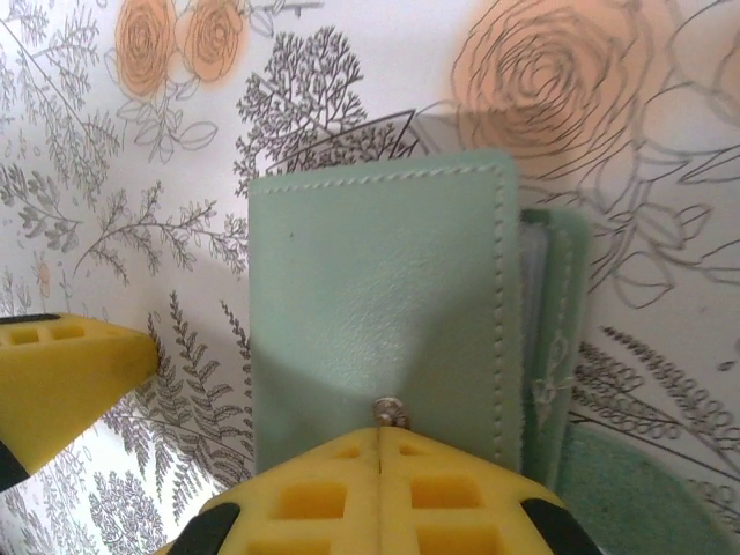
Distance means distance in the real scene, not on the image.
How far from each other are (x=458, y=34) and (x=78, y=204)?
187mm

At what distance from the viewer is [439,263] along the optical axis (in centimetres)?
8.3

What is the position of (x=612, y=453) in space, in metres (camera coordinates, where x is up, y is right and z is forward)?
(-0.033, 0.045, 0.084)

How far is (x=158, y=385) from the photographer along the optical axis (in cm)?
17.6

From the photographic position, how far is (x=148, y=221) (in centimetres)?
17.0

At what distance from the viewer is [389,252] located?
8.9 cm

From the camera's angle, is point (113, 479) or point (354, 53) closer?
point (354, 53)

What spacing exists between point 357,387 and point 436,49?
75 millimetres

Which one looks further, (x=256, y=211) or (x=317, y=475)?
(x=256, y=211)

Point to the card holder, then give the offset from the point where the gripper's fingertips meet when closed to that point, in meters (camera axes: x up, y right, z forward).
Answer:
(370, 302), offset (0.030, -0.002, -0.001)

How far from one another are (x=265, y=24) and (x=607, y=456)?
136 millimetres

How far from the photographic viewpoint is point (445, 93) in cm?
9.8

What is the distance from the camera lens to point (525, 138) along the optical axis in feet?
0.292

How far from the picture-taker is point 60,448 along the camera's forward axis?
0.160 meters

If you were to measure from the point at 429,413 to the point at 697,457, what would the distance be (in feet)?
0.152

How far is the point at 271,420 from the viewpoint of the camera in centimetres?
11.5

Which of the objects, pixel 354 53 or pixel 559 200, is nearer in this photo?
pixel 559 200

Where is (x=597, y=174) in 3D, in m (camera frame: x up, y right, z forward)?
(0.019, 0.041, 0.082)
